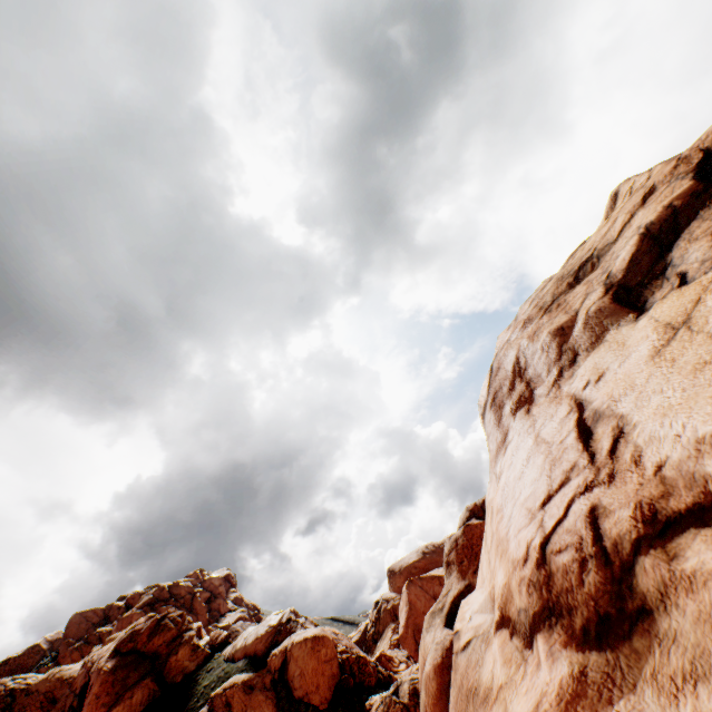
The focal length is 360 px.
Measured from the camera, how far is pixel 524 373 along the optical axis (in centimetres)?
1115

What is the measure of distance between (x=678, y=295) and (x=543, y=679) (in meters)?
6.69

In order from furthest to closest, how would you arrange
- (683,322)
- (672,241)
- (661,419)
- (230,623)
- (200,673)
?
(230,623) > (200,673) > (672,241) > (683,322) > (661,419)

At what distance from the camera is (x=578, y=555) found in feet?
17.4

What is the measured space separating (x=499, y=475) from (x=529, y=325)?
5.30 meters

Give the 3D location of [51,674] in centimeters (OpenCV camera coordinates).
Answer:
(-4090, 4289, 4789)

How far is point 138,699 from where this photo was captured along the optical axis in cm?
3763

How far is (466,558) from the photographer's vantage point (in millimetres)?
17014

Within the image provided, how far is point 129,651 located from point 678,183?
6113 cm

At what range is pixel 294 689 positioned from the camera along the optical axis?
3019 cm

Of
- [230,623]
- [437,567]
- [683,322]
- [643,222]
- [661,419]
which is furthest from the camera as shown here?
[230,623]

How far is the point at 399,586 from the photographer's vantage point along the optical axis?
7174 centimetres

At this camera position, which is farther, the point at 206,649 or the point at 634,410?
the point at 206,649

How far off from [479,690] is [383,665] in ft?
156

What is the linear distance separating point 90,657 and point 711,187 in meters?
69.7

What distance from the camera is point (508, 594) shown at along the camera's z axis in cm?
687

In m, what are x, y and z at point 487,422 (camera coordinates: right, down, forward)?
(4.61, 2.35, 12.48)

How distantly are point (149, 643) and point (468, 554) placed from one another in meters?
45.2

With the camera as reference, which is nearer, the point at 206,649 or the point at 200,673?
the point at 200,673

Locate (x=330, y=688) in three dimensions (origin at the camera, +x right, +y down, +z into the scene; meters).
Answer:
(-2.14, 27.75, 29.70)

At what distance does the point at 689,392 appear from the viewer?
4851 mm

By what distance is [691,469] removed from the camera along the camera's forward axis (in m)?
4.38

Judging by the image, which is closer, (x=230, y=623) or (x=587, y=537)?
(x=587, y=537)
